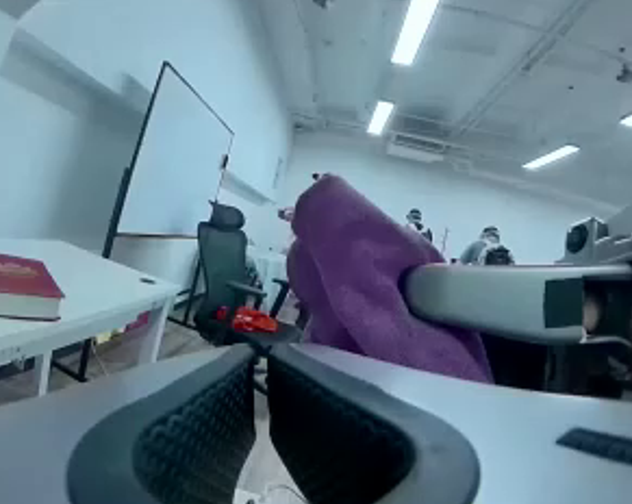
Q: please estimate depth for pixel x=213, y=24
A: It's roughly 187.9 centimetres from the lens.
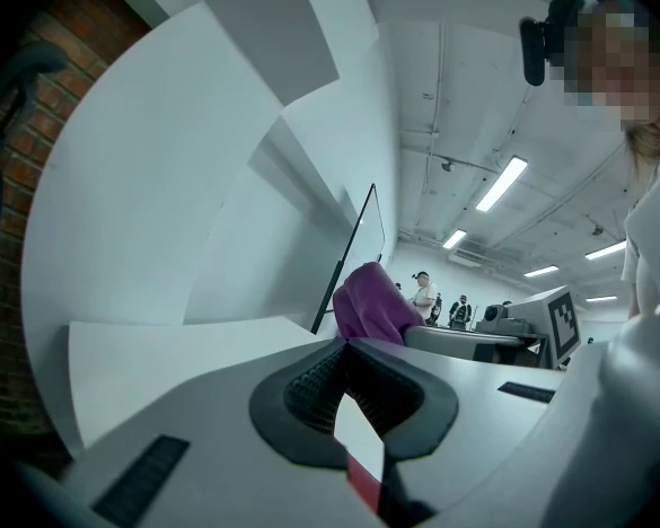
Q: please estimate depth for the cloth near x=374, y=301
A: It's roughly 13.5 centimetres from the lens.
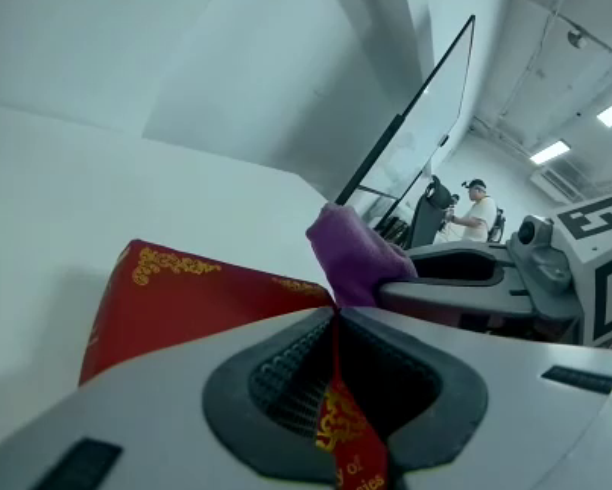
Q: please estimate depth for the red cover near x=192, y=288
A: It's roughly 14.0 centimetres from the lens.
